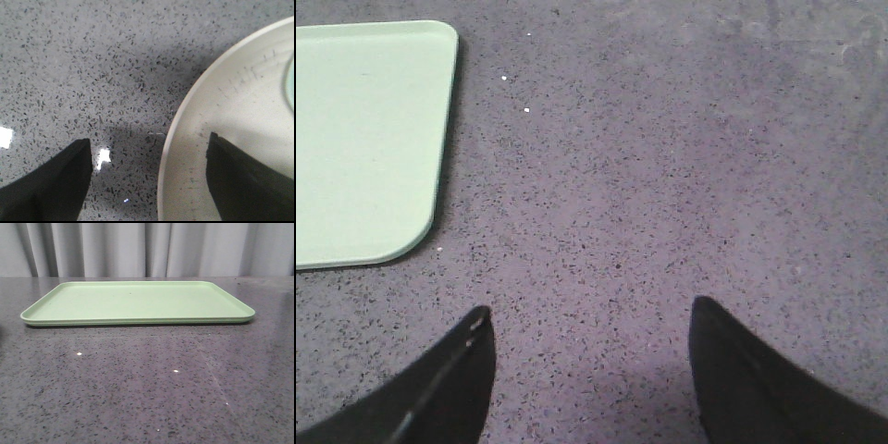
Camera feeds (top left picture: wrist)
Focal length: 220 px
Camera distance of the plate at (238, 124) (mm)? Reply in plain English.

The distance between the lens and the plate at (238, 124) is 143 millimetres.

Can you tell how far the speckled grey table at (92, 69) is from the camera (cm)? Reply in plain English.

From where the picture was taken, the speckled grey table at (92, 69) is about 16.1 centimetres away.

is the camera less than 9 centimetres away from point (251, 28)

Nope

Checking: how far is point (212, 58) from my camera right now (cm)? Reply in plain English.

Point (212, 58) sits 15.1 centimetres from the camera.

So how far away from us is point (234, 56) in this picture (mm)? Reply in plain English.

From where the picture was taken, point (234, 56) is about 138 millimetres away.

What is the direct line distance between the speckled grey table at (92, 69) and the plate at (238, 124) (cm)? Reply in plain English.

The real-world distance between the speckled grey table at (92, 69) and the plate at (238, 124) is approximately 10.5 centimetres.

